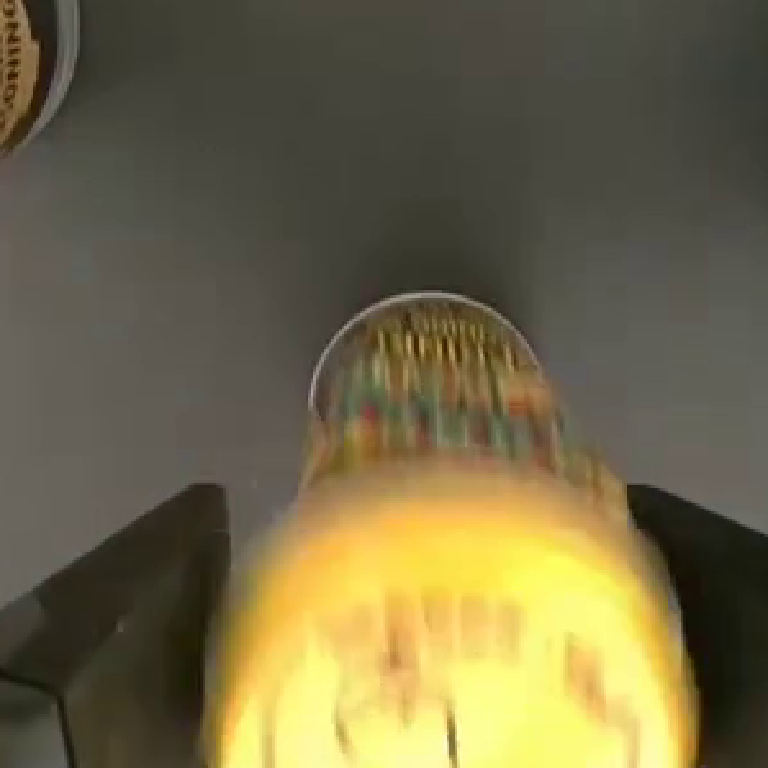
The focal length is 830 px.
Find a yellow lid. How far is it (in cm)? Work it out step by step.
Position in the image: (450, 697)
Edges: (219, 651), (681, 651)
Span in the image = 681 − 219 = 462 px
Real span ≈ 4.2 cm
Depth = focal length × real span ÷ span in the image = 830 × 4.2 ÷ 462 = 7.5 cm
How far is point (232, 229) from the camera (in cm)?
16.8
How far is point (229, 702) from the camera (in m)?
0.074
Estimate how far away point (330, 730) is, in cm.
7.3
